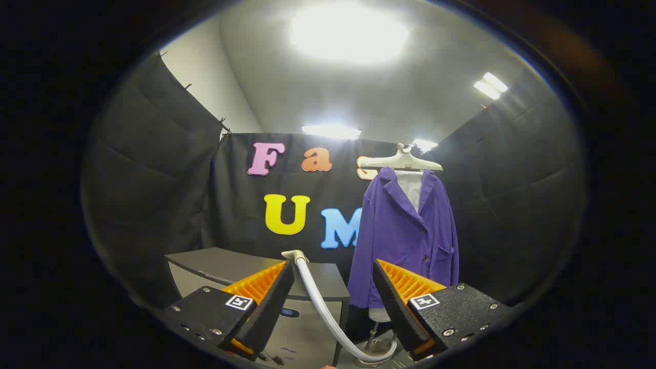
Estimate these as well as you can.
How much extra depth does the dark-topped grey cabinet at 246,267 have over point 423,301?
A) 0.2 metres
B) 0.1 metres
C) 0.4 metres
C) 0.4 metres

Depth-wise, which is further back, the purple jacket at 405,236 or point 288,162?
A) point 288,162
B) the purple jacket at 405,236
A) point 288,162

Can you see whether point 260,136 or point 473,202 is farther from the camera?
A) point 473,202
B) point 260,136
B) point 260,136

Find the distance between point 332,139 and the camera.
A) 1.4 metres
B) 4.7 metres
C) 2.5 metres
A) 1.4 metres

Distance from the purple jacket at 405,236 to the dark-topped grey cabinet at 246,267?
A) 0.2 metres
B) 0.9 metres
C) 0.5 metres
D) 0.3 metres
C) 0.5 metres

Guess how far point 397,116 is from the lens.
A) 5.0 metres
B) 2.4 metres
B) 2.4 metres

